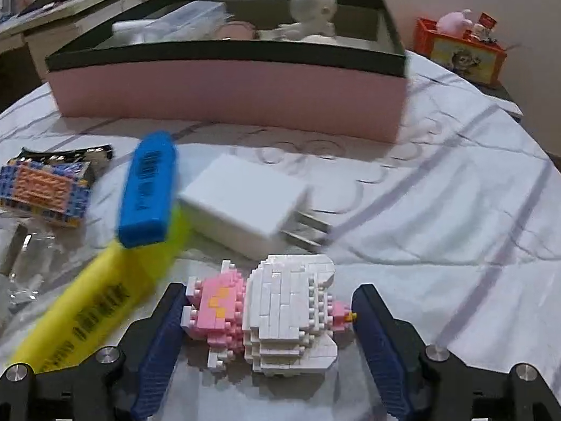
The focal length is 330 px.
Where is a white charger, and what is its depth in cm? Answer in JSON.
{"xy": [244, 205], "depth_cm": 13.7}
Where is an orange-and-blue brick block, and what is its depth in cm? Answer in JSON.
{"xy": [44, 189], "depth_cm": 12.1}
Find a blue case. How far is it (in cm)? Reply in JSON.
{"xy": [148, 189], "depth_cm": 13.0}
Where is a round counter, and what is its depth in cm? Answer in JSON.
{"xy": [463, 227], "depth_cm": 14.4}
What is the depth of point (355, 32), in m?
0.339
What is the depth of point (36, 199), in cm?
11.9
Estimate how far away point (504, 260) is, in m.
0.128
